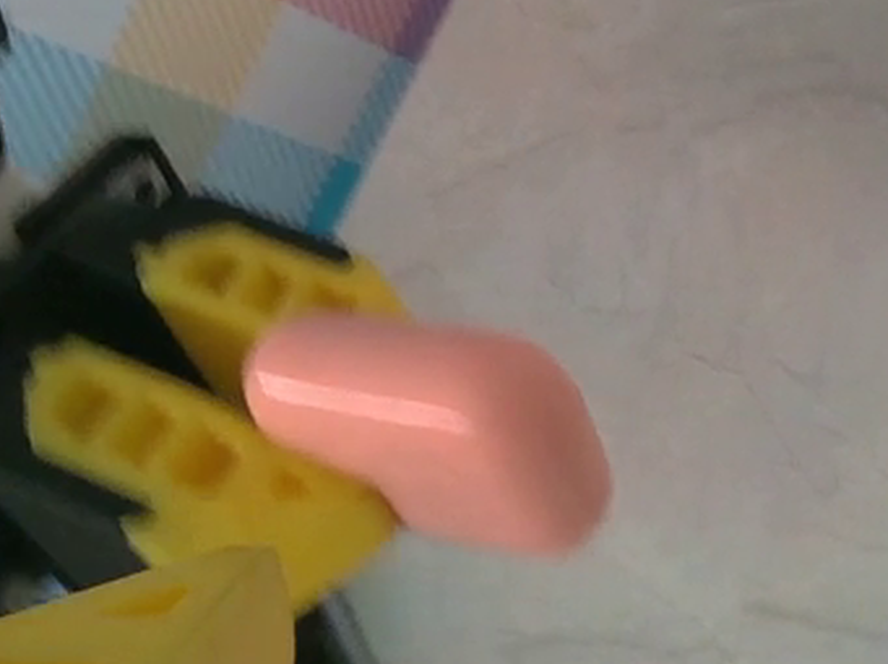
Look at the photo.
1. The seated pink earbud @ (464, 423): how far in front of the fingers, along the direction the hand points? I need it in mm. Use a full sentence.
Along the tool axis, the seated pink earbud @ (464, 423) sits beyond the tool tip by 48mm.
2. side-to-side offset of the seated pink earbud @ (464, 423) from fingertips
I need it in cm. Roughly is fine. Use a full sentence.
Relative to the jaws, the side-to-side position of the seated pink earbud @ (464, 423) is 2cm to the left.
